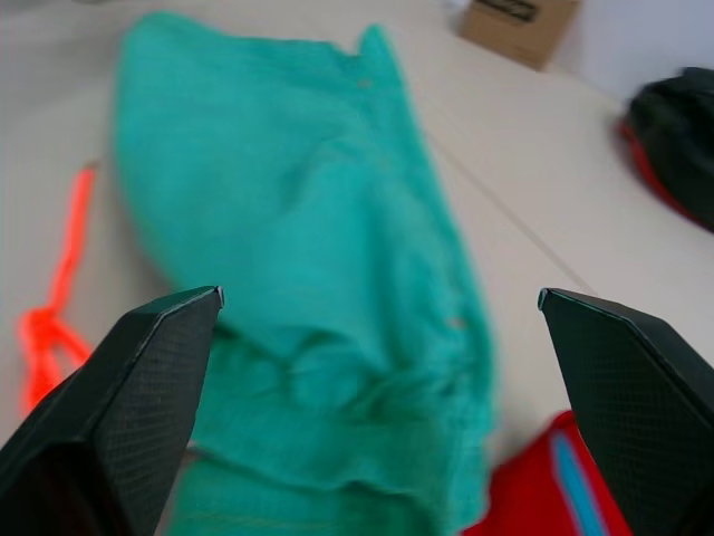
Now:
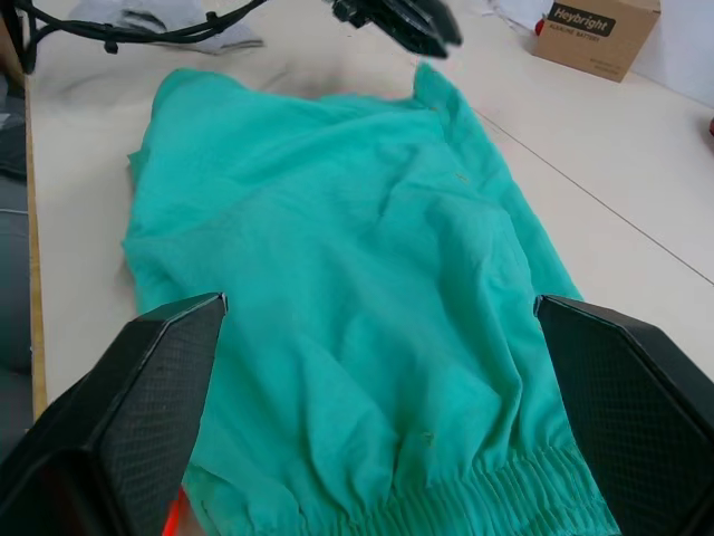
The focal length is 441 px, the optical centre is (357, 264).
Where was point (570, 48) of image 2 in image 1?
[494, 32]
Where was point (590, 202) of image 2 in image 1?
[482, 194]
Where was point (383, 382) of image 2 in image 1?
hidden
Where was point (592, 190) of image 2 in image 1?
[487, 181]
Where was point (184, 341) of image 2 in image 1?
on the gripper
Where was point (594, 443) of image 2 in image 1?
on the gripper
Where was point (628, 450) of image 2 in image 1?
on the gripper
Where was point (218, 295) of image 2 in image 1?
on the gripper
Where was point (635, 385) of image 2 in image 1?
on the gripper
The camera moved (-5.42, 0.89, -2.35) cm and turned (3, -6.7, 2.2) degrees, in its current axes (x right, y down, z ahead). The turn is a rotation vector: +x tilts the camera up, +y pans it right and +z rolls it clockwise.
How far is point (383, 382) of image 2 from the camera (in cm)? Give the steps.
Match in image 1: hidden, so can't triangulate
Estimated depth: about 16.4 cm
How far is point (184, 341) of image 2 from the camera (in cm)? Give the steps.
Match in image 1: it moves with the camera, so can't triangulate
Estimated depth: about 7.9 cm
